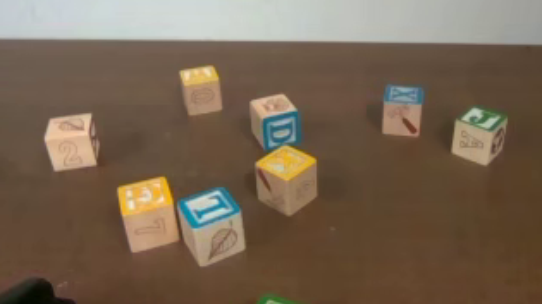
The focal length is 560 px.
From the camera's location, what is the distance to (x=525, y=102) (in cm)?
48.5

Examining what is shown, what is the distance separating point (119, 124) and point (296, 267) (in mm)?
228

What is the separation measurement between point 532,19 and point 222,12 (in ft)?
1.11

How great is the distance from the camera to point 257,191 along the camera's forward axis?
402mm

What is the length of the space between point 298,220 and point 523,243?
0.14 metres

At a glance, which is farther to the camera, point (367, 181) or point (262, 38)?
point (262, 38)

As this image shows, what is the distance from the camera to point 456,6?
57.1 cm

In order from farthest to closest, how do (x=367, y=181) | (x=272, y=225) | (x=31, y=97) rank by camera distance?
(x=31, y=97) → (x=367, y=181) → (x=272, y=225)

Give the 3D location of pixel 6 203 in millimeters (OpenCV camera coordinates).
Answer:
(-181, 34, 410)

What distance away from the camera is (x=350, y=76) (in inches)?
21.34

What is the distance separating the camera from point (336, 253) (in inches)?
13.61

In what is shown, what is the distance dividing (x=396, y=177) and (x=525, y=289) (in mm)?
124

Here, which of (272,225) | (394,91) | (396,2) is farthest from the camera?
(396,2)

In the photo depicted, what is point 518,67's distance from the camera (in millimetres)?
543

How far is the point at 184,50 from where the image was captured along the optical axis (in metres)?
0.61

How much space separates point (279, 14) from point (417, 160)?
264 millimetres

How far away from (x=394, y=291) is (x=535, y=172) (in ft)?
0.53

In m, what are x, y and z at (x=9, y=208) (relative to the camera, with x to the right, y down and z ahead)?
(-0.177, 0.038, 0.406)

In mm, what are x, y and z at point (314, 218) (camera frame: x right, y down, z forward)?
(30, 44, 373)

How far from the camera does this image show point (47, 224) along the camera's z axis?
1.277 feet

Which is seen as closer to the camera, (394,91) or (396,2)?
(394,91)

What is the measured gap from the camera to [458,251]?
33.9 centimetres

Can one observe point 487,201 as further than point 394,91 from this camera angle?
No
